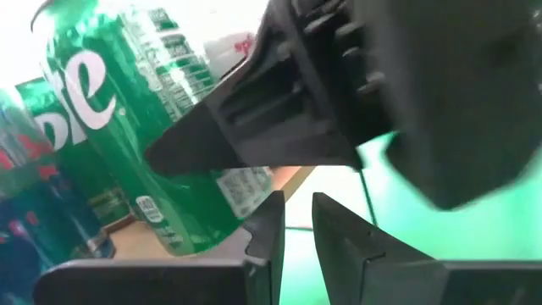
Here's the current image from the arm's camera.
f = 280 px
The surface at <54, 119> lies at a distance from the surface at <246, 190> of about 155 mm.
The segment joining the surface at <165, 208> and the surface at <194, 199> has a length of 13 mm.
The estimated distance from the surface at <179, 185> to the surface at <166, 78> is 44 mm.
The estimated depth of the surface at <188, 129> from the camera is 99 mm.
